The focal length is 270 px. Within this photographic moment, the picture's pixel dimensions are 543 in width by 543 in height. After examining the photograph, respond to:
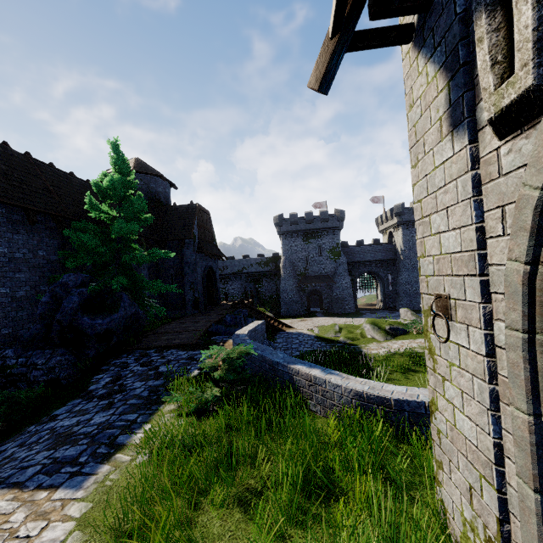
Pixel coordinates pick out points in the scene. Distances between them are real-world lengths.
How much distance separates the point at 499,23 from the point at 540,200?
3.79 feet

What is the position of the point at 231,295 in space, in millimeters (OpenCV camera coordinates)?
(-7459, 4475, 50250)

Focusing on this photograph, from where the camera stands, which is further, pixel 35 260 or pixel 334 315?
pixel 334 315

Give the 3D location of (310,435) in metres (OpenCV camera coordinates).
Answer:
(0.58, 2.41, 3.99)

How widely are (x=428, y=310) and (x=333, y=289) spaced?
1708 inches

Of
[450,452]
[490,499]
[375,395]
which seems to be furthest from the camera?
[375,395]

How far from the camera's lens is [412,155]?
2.76 meters

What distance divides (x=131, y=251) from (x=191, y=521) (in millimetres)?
11300

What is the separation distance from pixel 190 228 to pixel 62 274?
10657 mm

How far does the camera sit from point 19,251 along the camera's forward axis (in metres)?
10.7

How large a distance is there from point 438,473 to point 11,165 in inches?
652

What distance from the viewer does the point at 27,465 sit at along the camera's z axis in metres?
4.23

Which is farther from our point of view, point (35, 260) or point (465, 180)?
point (35, 260)

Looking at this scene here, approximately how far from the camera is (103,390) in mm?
7250

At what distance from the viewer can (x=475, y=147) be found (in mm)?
1887

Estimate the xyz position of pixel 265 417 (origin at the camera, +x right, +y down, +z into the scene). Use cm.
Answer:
(-9, 248, 463)

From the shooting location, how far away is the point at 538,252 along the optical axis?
1220 mm

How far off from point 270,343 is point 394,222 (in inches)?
1636

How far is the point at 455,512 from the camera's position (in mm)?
2443

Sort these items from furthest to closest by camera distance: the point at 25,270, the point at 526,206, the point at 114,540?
the point at 25,270, the point at 114,540, the point at 526,206

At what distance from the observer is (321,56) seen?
265cm

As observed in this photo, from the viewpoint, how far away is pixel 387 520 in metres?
2.50
